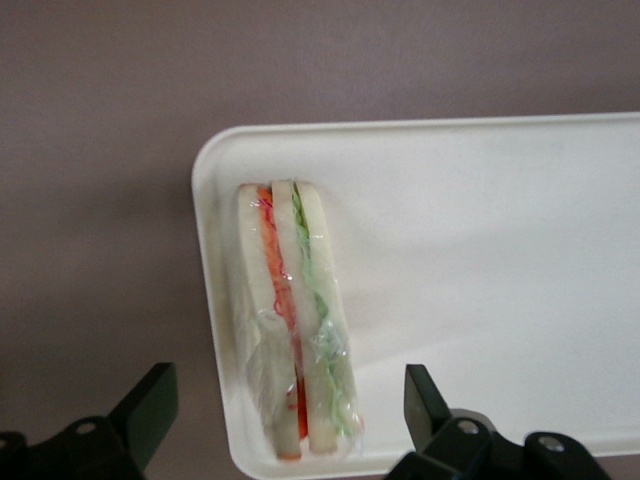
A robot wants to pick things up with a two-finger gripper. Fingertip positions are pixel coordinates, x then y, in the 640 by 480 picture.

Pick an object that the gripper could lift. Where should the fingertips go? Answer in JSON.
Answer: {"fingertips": [[236, 371], [363, 407]]}

